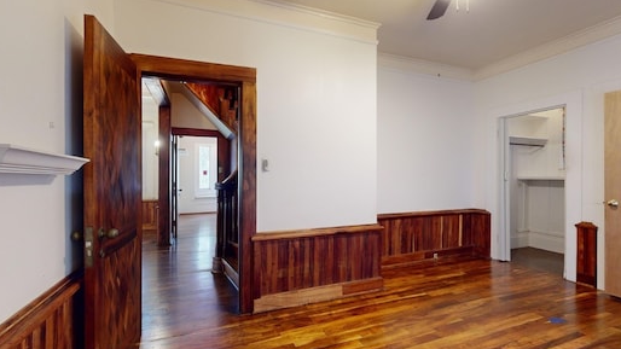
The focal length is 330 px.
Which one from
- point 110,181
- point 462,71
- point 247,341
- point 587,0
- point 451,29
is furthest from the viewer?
point 462,71

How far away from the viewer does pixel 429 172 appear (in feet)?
14.5

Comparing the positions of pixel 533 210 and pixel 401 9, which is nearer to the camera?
pixel 401 9

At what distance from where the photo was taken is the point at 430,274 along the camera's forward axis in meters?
3.76

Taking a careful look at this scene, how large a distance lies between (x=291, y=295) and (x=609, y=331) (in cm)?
244

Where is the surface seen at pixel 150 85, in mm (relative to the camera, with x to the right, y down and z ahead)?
(-2305, -1291, 4740)

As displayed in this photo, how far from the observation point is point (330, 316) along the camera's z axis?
8.76 ft

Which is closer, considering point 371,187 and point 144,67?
point 144,67

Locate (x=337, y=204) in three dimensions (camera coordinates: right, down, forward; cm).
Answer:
(27, 29, 313)

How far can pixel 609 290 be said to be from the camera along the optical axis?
307cm

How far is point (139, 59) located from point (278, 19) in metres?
1.20

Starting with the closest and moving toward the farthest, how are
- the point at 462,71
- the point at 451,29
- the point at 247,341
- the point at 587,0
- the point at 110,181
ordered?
the point at 110,181 → the point at 247,341 → the point at 587,0 → the point at 451,29 → the point at 462,71

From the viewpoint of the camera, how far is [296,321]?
2.59 meters

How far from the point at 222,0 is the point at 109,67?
4.29ft

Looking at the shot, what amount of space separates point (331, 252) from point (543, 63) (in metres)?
3.36

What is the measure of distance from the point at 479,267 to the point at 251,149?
3.20 metres

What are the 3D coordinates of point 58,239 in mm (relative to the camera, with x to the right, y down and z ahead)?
(-1139, 296, 1492)

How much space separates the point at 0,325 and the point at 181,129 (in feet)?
17.5

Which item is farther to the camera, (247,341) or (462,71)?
(462,71)

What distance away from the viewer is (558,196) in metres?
4.85

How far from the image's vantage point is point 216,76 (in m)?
2.65

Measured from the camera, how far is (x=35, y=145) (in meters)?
1.30

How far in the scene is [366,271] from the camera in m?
3.24
